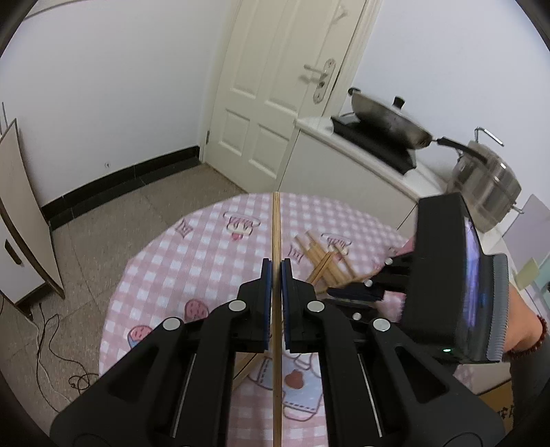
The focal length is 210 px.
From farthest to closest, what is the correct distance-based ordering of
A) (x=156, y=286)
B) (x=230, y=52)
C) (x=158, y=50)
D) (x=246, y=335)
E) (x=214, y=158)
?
1. (x=214, y=158)
2. (x=230, y=52)
3. (x=158, y=50)
4. (x=156, y=286)
5. (x=246, y=335)

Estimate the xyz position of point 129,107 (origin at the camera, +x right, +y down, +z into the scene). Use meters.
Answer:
(-0.906, -0.639, 0.953)

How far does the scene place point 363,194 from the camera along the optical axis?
0.54 m

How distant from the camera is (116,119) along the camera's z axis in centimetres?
92.4

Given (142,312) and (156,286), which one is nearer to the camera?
(142,312)

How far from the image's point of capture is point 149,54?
0.82 meters

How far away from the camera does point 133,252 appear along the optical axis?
89.7 cm

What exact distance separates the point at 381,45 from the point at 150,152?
1.57 m

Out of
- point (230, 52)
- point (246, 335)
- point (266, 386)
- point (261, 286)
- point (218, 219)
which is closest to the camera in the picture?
point (246, 335)

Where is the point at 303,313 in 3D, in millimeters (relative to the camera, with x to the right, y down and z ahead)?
(10, 40, 78)

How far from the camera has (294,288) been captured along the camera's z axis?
0.09 m

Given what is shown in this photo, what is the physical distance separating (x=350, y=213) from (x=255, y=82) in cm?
110.5

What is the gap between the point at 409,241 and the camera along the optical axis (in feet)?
0.88

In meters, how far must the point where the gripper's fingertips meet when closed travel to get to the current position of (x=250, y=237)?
0.16

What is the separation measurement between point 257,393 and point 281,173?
0.61 m

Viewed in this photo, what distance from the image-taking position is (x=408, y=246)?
0.866 ft

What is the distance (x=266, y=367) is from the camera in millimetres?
164

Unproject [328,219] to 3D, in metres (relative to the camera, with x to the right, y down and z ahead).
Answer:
(0.092, 0.013, 0.368)

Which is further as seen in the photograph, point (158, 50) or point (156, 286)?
point (158, 50)

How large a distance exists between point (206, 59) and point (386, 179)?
1.41 meters

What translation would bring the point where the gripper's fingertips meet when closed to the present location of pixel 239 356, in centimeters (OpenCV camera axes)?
(-3.5, 10.1, 3.3)

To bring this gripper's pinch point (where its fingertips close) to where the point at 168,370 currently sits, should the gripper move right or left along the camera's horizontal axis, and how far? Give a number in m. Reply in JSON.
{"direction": "left", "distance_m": 0.032}

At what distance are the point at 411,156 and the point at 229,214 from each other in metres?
0.61

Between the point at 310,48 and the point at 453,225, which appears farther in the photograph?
the point at 310,48

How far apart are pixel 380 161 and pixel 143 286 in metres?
0.59

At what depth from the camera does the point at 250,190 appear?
1.52 metres

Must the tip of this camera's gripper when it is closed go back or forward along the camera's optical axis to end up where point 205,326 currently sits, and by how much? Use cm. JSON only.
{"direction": "back", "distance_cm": 6.5}
